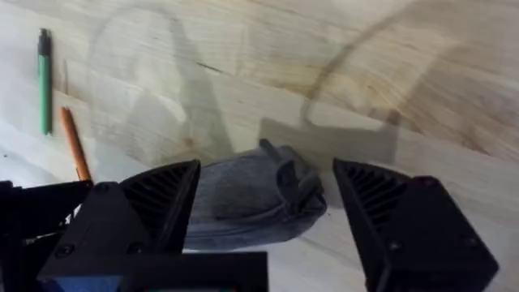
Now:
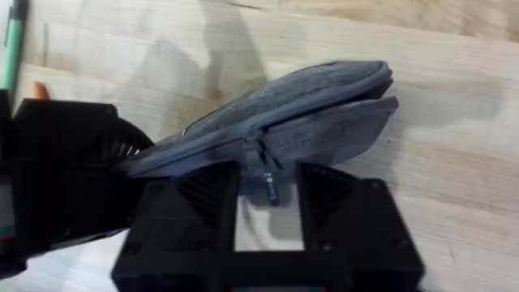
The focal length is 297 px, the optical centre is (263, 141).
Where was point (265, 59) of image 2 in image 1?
[226, 119]
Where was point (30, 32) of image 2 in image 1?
[55, 65]
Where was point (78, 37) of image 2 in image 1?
[87, 74]
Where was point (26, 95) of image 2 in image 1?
[58, 114]
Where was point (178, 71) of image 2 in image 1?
[159, 116]
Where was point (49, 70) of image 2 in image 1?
[71, 97]
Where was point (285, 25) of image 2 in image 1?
[243, 91]
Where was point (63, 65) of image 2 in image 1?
[79, 95]
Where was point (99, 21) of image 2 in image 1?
[100, 63]
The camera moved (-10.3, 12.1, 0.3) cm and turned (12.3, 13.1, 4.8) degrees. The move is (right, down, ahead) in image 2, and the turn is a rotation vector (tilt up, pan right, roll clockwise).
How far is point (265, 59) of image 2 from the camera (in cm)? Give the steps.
Same point in image 1: (226, 119)
Lens distortion: small
With the camera's turn undone = (226, 119) rotated by (-12.3, -13.1, -4.8) degrees = (154, 190)
Disparity in y = 190 - 59 = 131 px
Pixels from centre = 190 - 141 = 49 px
Depth = (focal length × move down - pixels from centre × move ahead) / disparity = (297 × 12.1 - 49 × 0.3) / 131 = (3593.7 - 14.7) / 131 = 3579 / 131 = 27.3 cm
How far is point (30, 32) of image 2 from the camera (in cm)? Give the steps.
Same point in image 1: (55, 65)
Lens distortion: small
With the camera's turn undone = (55, 65) rotated by (-12.3, -13.1, -4.8) degrees = (-64, 145)
Disparity in y = 145 - 32 = 113 px
Pixels from centre = 145 - 141 = 4 px
Depth = (focal length × move down - pixels from centre × move ahead) / disparity = (297 × 12.1 - 4 × 0.3) / 113 = (3593.7 - 1.2) / 113 = 3592.5 / 113 = 31.8 cm
